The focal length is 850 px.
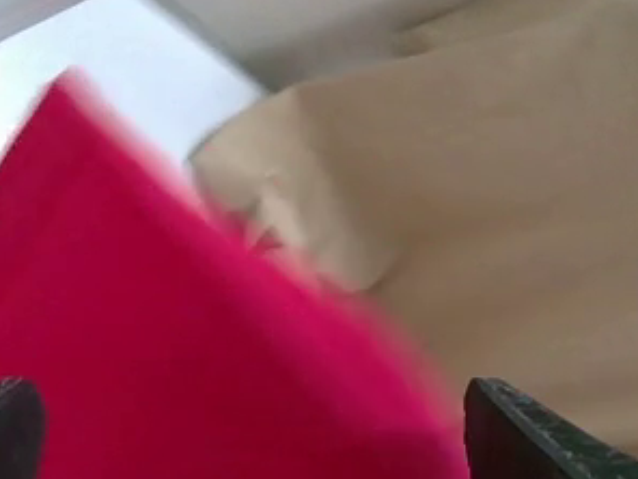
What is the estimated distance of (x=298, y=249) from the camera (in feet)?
2.13

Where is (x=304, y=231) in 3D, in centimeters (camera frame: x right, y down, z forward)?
(-1.2, -0.5, 69.4)

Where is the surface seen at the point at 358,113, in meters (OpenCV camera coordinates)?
(0.034, -0.108, 0.741)

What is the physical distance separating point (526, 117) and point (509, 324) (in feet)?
0.55

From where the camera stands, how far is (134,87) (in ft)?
1.87

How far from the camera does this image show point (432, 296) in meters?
0.73

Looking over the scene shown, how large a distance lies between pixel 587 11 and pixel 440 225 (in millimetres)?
205

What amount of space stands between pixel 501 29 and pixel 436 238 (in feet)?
0.59

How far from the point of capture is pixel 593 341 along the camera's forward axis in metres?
0.65

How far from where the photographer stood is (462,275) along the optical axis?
28.45 inches

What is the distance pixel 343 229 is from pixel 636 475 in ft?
2.14

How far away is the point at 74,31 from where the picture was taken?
524mm

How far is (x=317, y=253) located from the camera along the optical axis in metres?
0.70

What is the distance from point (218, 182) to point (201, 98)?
0.08m

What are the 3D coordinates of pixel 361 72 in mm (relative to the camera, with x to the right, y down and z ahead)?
(35, -141, 733)

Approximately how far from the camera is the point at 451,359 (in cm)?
70.0

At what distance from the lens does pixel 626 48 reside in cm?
68.0

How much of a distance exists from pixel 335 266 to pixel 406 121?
0.14m
